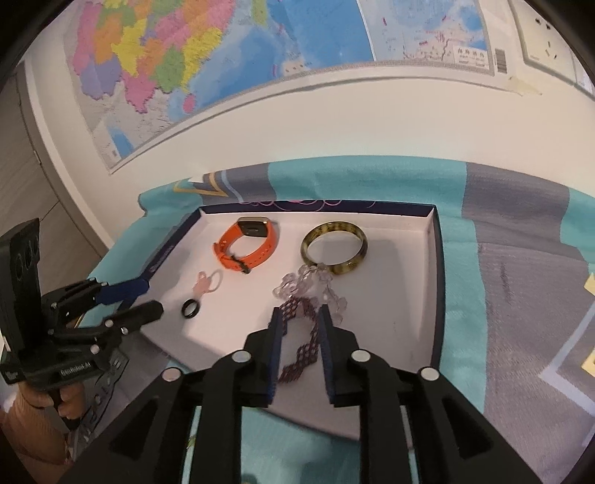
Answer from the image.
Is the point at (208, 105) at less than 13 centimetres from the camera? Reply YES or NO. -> NO
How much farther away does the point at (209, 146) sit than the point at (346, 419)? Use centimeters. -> 21.4 centimetres
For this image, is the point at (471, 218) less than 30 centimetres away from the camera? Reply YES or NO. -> YES
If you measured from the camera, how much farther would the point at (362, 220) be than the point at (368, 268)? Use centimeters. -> 2.8 centimetres
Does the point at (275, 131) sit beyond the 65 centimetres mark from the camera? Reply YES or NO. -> NO
